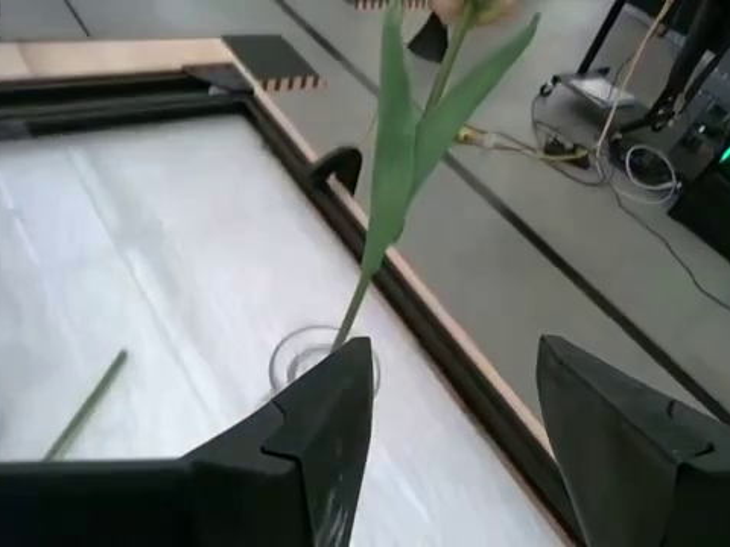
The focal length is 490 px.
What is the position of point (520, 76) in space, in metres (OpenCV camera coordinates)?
(0.981, -1.236, 3.026)

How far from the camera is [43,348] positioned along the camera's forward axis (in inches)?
13.86

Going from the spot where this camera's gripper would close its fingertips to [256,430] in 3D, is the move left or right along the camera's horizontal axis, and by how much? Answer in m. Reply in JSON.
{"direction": "left", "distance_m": 0.035}

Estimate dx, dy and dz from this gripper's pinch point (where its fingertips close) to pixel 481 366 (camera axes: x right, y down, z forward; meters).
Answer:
(0.074, 0.057, 0.287)

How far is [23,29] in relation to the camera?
7.074 feet

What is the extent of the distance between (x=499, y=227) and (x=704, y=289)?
91.6 cm

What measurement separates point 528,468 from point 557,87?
3134mm

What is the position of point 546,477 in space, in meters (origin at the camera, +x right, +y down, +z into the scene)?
(0.129, 0.145, 0.337)

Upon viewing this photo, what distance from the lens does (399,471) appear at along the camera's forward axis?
339 millimetres

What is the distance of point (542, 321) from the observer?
167.8 cm

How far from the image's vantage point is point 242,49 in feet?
7.94

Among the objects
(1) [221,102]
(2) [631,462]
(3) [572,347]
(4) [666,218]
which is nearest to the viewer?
(2) [631,462]

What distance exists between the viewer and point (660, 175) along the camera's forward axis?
8.054ft

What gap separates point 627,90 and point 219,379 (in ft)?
10.53

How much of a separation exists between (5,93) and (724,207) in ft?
8.38

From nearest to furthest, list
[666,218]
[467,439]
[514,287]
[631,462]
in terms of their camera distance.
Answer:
1. [631,462]
2. [467,439]
3. [514,287]
4. [666,218]

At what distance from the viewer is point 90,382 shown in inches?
13.47

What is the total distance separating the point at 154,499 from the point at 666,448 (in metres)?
0.06

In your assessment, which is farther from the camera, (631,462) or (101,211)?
(101,211)

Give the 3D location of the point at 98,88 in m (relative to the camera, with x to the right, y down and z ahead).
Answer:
(-0.279, -0.194, 0.546)

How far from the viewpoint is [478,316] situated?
5.355 feet

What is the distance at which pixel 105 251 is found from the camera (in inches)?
16.45

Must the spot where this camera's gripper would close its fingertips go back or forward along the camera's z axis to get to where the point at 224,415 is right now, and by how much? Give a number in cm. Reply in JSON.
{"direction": "forward", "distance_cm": 23.6}

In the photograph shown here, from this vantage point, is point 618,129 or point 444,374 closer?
point 444,374

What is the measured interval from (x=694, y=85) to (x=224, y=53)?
272.4cm

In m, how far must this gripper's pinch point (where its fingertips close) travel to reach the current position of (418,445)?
0.27

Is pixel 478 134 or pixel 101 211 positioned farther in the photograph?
pixel 478 134
